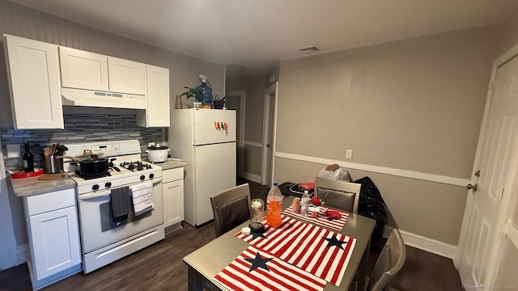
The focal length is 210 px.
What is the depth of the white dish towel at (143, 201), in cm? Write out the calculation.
Endpoints: (140, 183), (145, 212)
Physical size ≈ 30.2 cm
Apparent size = √((145 - 140)² + (212 - 183)²) = 29 px
Depth = focal length · physical size / apparent size = 210 · 30.2 / 29 = 218.7 cm
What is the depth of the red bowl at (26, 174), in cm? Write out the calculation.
Endpoints: (9, 175), (43, 172)
Physical size ≈ 30.2 cm
Apparent size = √((43 - 9)² + (175 - 172)²) = 34 px
Depth = focal length · physical size / apparent size = 210 · 30.2 / 34 = 186.5 cm
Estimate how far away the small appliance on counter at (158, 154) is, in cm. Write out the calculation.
Endpoints: (145, 150), (170, 150)
Physical size ≈ 30.3 cm
Apparent size = 170 - 145 = 25 px
Depth = focal length · physical size / apparent size = 210 · 30.3 / 25 = 254.5 cm
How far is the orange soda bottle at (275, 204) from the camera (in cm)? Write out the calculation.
Endpoints: (275, 182), (273, 227)
Physical size ≈ 30.9 cm
Apparent size = √((275 - 273)² + (227 - 182)²) = 45 px
Depth = focal length · physical size / apparent size = 210 · 30.9 / 45 = 144.2 cm
